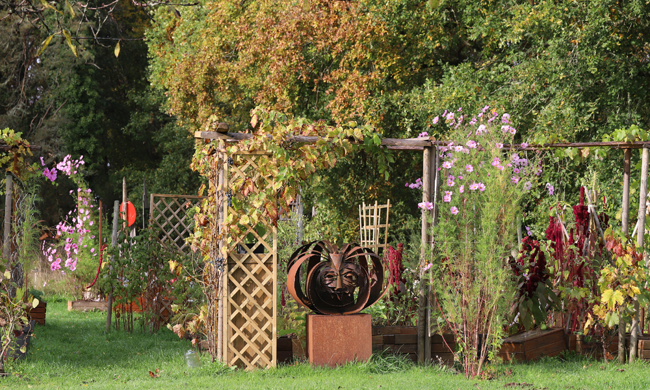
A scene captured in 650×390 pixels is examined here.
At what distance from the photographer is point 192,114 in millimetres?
27797

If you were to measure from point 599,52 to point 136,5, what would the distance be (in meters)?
11.7

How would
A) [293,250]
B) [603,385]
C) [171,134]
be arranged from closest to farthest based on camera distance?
[603,385] < [293,250] < [171,134]

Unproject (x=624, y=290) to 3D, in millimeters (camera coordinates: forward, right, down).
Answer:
(10234, 2421, 774)

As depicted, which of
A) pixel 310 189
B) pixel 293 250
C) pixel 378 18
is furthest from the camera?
pixel 310 189

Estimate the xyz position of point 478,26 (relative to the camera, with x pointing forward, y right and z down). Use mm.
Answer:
(19875, 2410, -2644)

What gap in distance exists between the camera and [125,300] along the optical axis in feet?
48.4

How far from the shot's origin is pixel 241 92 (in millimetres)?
27016

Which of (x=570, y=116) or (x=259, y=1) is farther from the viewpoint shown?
(x=259, y=1)

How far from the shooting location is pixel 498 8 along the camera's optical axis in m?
20.3

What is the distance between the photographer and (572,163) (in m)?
19.0

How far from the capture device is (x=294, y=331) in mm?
10953

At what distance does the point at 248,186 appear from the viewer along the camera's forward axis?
31.8 feet

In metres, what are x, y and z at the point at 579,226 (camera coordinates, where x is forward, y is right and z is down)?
(11.19, 2.25, 0.28)

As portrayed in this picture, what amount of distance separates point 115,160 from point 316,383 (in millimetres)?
33578

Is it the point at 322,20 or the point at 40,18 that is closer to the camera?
the point at 40,18

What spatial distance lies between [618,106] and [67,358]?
1001cm

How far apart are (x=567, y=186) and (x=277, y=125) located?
11.0 m

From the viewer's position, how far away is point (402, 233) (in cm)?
2659

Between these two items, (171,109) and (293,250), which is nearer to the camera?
(293,250)

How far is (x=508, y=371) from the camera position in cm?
959

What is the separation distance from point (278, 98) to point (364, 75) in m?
1.68

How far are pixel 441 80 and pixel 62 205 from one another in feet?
65.2
